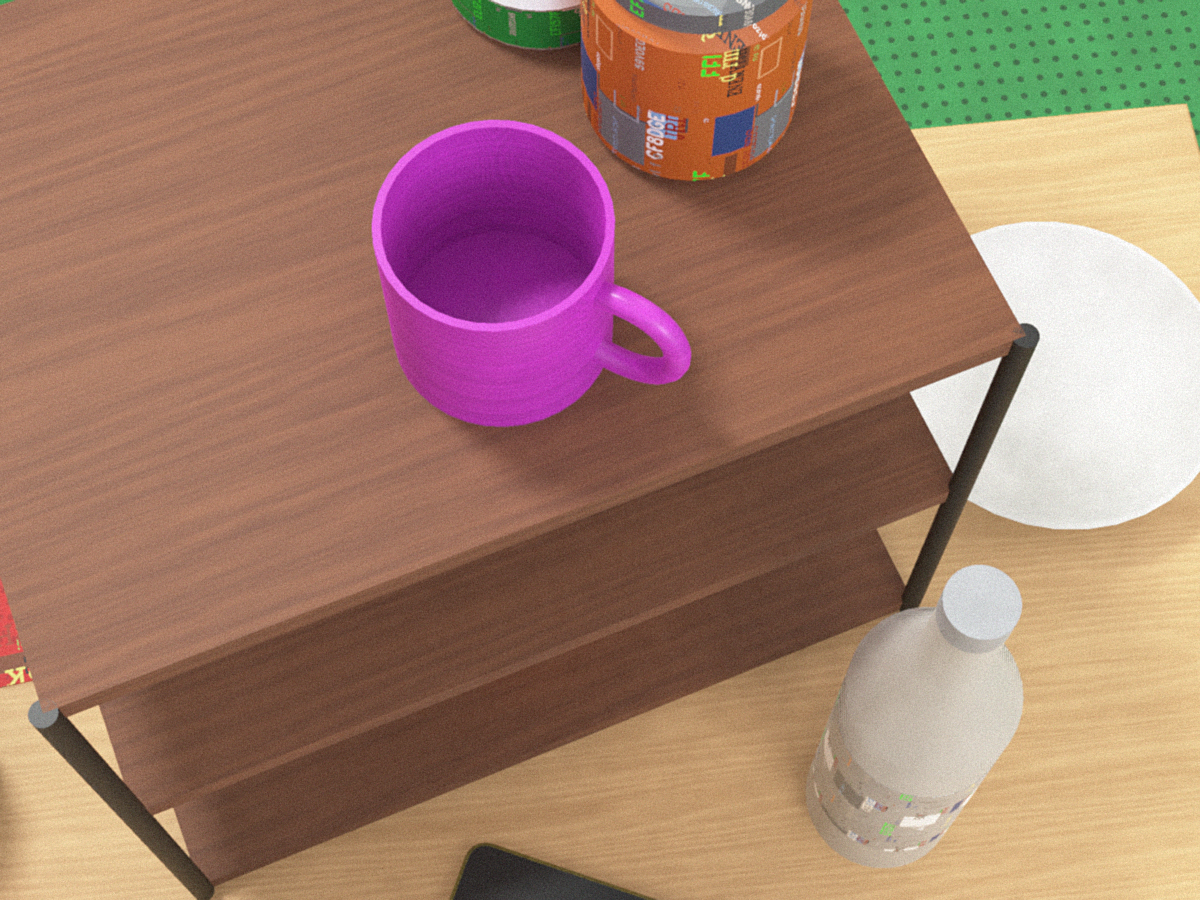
Question: How much farther away does the point at (x=989, y=48) sit than the bowl at (x=1082, y=382)? Roughly is fine.
Answer: roughly 110 centimetres

Question: Give an estimate of the distance between the bowl at (x=1082, y=382) and the bottle at (x=918, y=722). Roughly is fine.
Answer: roughly 36 centimetres

Question: How far is the bottle at (x=918, y=722) from me, looking through this camera? Roughly is fine.
Answer: roughly 83 centimetres

Question: Not the pixel distance, the real one: how far is the mug at (x=503, y=261) from the point at (x=989, y=48)? Roughly is fine.
Answer: roughly 155 centimetres

Question: Work out how far the mug at (x=503, y=261) is from the camera's viewpoint. Roughly is fine.
Answer: roughly 79 centimetres

Question: What's the straight distance from the point at (x=537, y=897) over to the point at (x=685, y=676)? Roughly is fine.
Answer: roughly 14 centimetres

Question: is the point at (x=537, y=897) further away than 42 centimetres from cam
Return a boolean.
Answer: true

